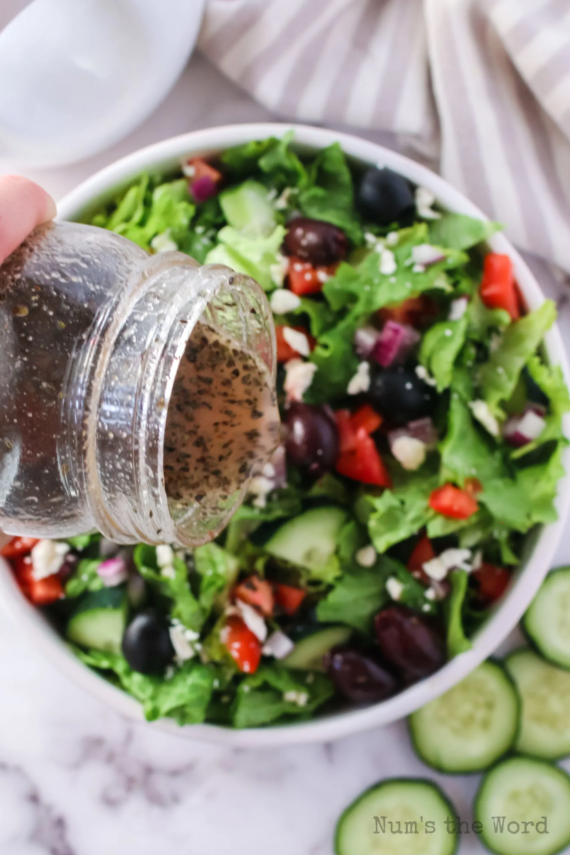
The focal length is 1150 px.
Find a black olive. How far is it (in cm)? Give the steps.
Position in the image: (401, 395)
Opposite edges: (370, 384), (434, 408)
Apparent size = √((434 - 370)² + (408 - 384)²) = 68 px
Physical size ≈ 2.4 cm
Depth = focal length · physical size / apparent size = 1150 · 2.4 / 68 = 40.6 cm
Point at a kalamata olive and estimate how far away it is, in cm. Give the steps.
Position in the image: (409, 642)
Opposite edges: (383, 610), (433, 671)
Apparent size = √((433 - 383)² + (671 - 610)²) = 79 px
Physical size ≈ 2.7 cm
Depth = focal length · physical size / apparent size = 1150 · 2.7 / 79 = 39.3 cm
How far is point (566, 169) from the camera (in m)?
0.420
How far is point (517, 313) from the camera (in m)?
0.398
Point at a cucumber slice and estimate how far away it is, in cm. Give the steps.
Position in the image: (468, 722)
Opposite edges: (424, 761), (513, 685)
Apparent size = √((513 - 424)² + (761 - 685)²) = 117 px
Physical size ≈ 4.3 cm
Depth = focal length · physical size / apparent size = 1150 · 4.3 / 117 = 42.3 cm
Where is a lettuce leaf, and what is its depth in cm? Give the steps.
Position in the image: (160, 690)
Opposite edges: (73, 649), (208, 702)
Apparent size = √((208 - 73)² + (702 - 649)²) = 145 px
Physical size ≈ 4.9 cm
Depth = focal length · physical size / apparent size = 1150 · 4.9 / 145 = 38.9 cm
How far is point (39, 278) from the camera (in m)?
0.301
